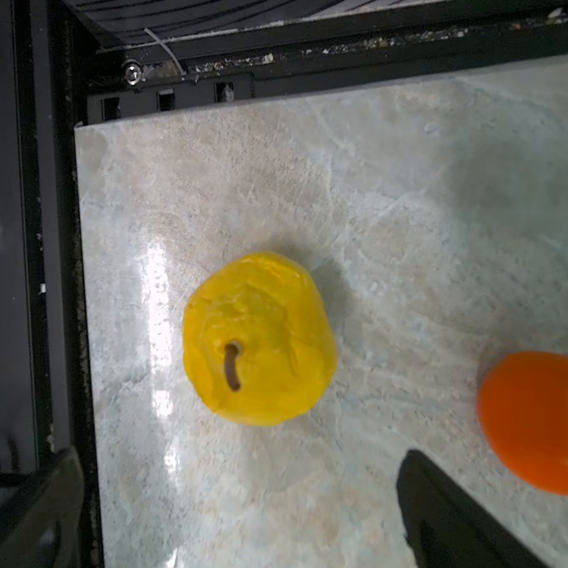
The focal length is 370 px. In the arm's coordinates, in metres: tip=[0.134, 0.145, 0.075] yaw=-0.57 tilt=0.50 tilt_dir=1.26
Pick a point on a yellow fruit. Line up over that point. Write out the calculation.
Yellow fruit: pixel (258, 337)
Where the gripper would land: (245, 423)
Error right in the image: about 0.006 m
Error up in the image: about 0.030 m
Image right, in the arm's axes = (cos(yaw), sin(yaw)) = (cos(-0.57), sin(-0.57)) = (0.842, -0.540)
Image up, in the arm's axes = (-sin(yaw), cos(yaw)) = (0.540, 0.842)
Move = error right * image right + error up * image up = 0.006 * (0.842, -0.540) + 0.030 * (0.540, 0.842) = (0.021, 0.022) m
Target = tip + move = (0.134, 0.145) + (0.021, 0.022) = (0.155, 0.167) m
Length of the move = sqrt(0.021^2 + 0.022^2) = 0.030 m
Lined up before the move (within 0.02 m)? 0.030 >= 0.02, so no
